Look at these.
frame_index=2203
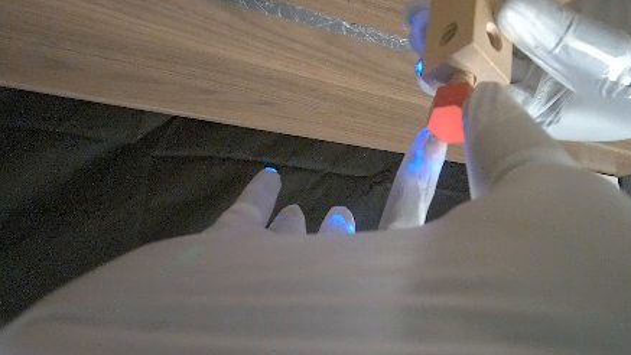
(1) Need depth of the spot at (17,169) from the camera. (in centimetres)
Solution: 47.3 cm
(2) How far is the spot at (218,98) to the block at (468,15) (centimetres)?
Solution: 38.5 cm
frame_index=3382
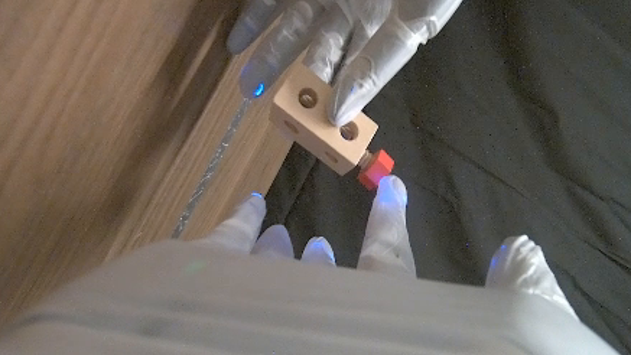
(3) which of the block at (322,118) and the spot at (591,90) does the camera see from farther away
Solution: The spot at (591,90)
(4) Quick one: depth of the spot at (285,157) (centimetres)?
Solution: 61.3 cm
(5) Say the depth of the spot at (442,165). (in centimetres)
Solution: 61.8 cm
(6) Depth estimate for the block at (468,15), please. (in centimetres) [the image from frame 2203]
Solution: 16.0 cm
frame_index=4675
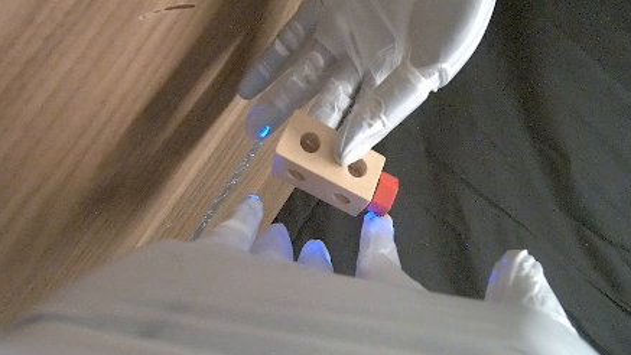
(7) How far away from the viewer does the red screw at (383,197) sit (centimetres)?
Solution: 18.2 cm
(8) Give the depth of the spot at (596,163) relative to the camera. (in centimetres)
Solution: 62.9 cm
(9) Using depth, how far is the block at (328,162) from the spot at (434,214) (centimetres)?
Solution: 50.1 cm
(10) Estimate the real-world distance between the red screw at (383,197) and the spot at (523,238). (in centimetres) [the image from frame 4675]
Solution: 58.3 cm
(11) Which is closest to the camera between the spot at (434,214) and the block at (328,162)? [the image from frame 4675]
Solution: The block at (328,162)
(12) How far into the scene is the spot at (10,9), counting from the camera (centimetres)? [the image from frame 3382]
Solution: 14.1 cm
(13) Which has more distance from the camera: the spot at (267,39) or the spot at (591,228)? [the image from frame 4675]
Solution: The spot at (591,228)
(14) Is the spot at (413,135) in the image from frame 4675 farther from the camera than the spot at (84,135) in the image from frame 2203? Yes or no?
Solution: Yes
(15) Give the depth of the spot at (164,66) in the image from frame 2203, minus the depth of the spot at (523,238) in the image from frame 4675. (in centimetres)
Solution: -18.0 cm
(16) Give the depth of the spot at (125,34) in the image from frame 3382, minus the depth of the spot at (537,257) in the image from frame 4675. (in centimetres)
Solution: -40.5 cm
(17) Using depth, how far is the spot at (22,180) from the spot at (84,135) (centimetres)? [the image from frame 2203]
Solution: 9.0 cm
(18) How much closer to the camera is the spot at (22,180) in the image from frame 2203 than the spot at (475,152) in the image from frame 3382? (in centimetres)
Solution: 15.1 cm
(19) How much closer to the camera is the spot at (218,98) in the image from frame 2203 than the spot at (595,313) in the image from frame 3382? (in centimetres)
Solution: 8.1 cm
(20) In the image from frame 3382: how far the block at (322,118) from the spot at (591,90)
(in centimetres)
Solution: 73.5 cm
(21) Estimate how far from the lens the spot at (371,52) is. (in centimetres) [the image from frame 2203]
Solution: 38.2 cm
